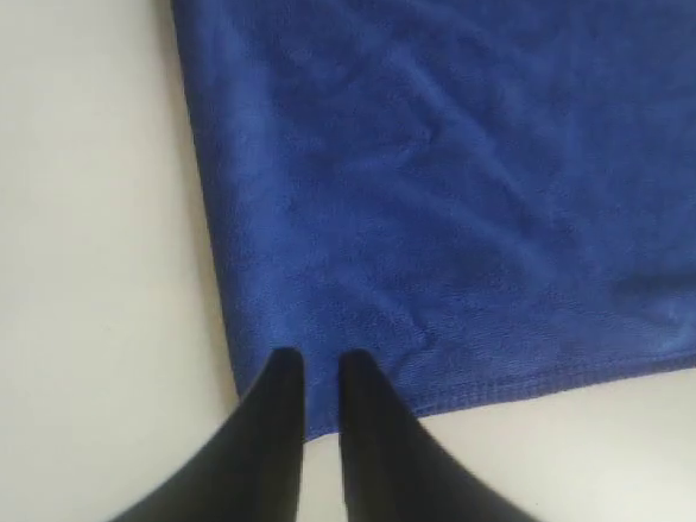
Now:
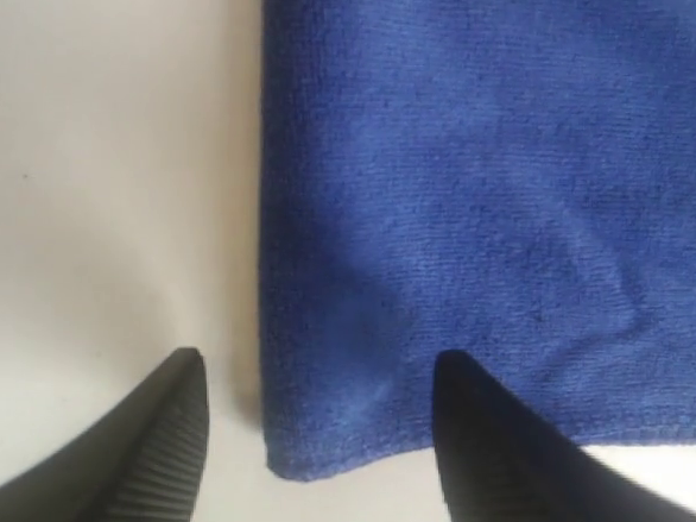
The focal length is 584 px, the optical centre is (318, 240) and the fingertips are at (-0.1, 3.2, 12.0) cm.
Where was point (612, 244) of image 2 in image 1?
[402, 302]
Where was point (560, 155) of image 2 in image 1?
[363, 265]
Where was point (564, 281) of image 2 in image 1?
[383, 325]
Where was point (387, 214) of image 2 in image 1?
[285, 309]
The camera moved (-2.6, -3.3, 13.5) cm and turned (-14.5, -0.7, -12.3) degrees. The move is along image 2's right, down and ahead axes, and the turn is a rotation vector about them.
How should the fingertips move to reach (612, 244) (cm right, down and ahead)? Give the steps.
Match in image 1: (402, 302)
Lens distortion: small
With the camera's turn undone = (402, 302) rotated by (14.5, 0.7, 12.3) degrees = (410, 172)
Shift in x = 410 - 612 = -202 px
Pixels from centre = 410 - 318 = 92 px
Depth = (focal length * move right - pixels from centre * move ahead) / shift = (584 * (-2.6) - 92 * 13.5) / (-202) = (-1518.4 - 1242) / (-202) = -2760.4 / (-202) = 13.7 cm
Right of the camera = (x - centre x) * depth / focal length = (612 - 318) * 13.7 / 584 = 6.9 cm
Down from the camera = (y - centre y) * depth / focal length = (244 - 240) * 13.7 / 584 = 0.1 cm
From the fingertips = (right, down, depth) - fingertips = (6.9, 0.1, 13.7) - (-0.1, 3.2, 12.0) = (7.0, -3.1, 1.7) cm
Between the fingers? no
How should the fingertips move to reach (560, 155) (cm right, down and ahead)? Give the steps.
Match in image 1: (363, 265)
Lens distortion: small
With the camera's turn undone = (363, 265) rotated by (14.5, 0.7, 12.3) degrees = (381, 127)
Shift in x = 381 - 560 = -179 px
Pixels from centre = 381 - 318 = 63 px
Depth = (focal length * move right - pixels from centre * move ahead) / shift = (584 * (-2.6) - 63 * 13.5) / (-179) = (-1518.4 - 850.5) / (-179) = -2368.9 / (-179) = 13.2 cm
Right of the camera = (x - centre x) * depth / focal length = (560 - 318) * 13.2 / 584 = 5.5 cm
Down from the camera = (y - centre y) * depth / focal length = (155 - 240) * 13.2 / 584 = -1.9 cm
From the fingertips = (right, down, depth) - fingertips = (5.5, -1.9, 13.2) - (-0.1, 3.2, 12.0) = (5.6, -5.1, 1.2) cm
Between the fingers? no
